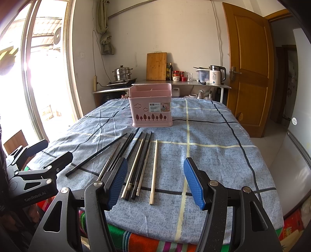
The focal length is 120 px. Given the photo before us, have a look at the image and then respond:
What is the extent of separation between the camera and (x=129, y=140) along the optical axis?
0.354 m

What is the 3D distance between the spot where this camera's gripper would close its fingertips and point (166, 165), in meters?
0.138

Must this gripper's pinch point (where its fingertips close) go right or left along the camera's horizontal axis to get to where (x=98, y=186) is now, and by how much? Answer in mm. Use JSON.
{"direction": "left", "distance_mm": 40}

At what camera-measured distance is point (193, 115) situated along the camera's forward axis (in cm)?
48.8

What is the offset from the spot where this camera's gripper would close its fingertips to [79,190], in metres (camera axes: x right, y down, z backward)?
(-0.057, 0.009, 0.062)

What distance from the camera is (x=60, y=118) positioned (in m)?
2.705

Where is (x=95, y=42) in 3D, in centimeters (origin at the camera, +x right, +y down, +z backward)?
(-90.8, -133.1, -127.9)

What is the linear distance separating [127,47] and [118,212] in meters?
2.070

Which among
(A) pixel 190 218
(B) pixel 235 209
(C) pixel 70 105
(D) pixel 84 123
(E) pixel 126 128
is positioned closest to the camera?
(B) pixel 235 209

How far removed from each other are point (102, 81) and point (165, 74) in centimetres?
99.4

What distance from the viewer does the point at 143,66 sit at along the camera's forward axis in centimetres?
167.8

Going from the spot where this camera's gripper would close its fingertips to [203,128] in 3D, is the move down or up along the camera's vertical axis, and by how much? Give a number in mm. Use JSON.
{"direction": "up", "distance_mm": 42}

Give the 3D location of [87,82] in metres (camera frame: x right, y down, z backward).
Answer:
(-0.948, -0.667, -1.402)

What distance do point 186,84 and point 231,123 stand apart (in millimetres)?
1028

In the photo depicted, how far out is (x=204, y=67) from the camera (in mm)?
1460

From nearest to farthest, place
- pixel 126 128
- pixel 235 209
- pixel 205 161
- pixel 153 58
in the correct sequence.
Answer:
pixel 235 209, pixel 205 161, pixel 126 128, pixel 153 58

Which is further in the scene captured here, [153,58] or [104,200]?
[153,58]

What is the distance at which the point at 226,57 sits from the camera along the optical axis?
128.8cm

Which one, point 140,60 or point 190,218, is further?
point 140,60

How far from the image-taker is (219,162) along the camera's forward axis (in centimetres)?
24.6

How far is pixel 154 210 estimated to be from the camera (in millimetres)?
166

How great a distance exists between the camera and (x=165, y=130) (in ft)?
1.291

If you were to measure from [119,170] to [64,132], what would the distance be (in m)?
0.501

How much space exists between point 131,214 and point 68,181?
17.5 centimetres

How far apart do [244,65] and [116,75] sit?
174.1 cm

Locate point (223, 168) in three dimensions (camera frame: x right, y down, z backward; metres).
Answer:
(0.154, 0.086, -0.228)

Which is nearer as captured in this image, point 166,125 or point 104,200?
point 104,200
